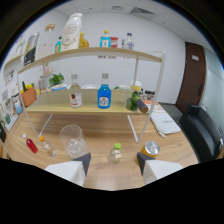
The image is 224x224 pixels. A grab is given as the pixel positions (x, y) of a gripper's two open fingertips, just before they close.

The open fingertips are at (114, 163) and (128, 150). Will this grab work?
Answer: No

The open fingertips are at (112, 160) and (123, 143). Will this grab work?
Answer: No

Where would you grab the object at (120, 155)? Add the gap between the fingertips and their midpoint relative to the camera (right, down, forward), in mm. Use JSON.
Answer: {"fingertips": [[108, 147], [124, 155]], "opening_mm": 51, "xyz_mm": [12, 114, 237]}

